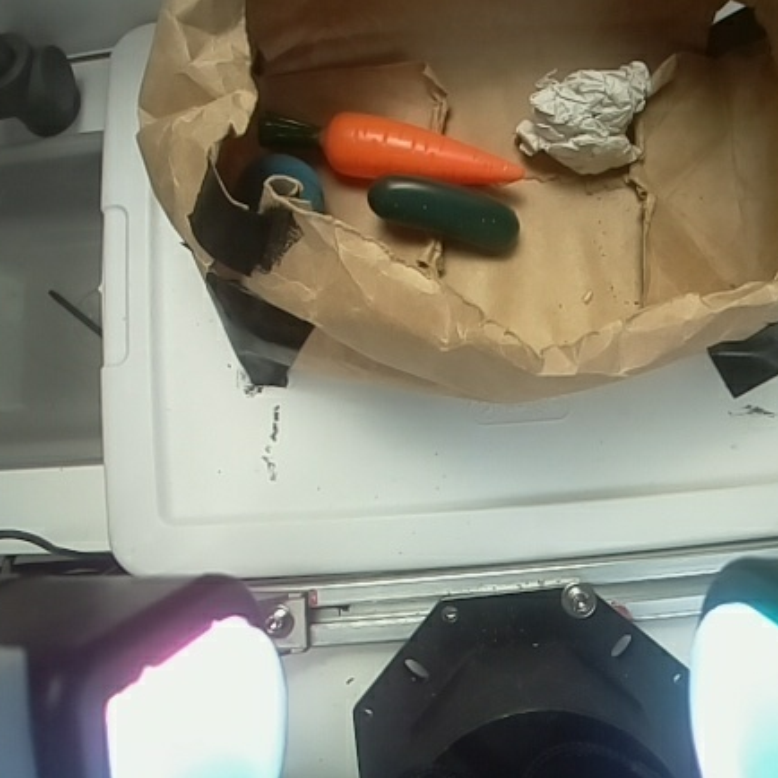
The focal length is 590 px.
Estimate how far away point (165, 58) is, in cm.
19.6
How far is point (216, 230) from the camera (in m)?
0.176
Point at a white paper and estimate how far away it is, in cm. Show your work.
Location: (590, 113)
Opposite edges: (519, 132), (636, 114)
Apparent size = √((636 - 519)² + (132 - 114)²) = 118 px
Real size ≈ 5.6 cm
Distance = focal length · real size / apparent size = 590 · 5.6 / 118 = 28.0 cm
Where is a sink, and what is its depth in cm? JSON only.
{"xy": [6, 309], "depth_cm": 32.2}
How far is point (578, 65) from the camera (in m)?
0.299
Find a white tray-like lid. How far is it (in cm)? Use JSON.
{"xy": [527, 472], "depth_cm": 28.9}
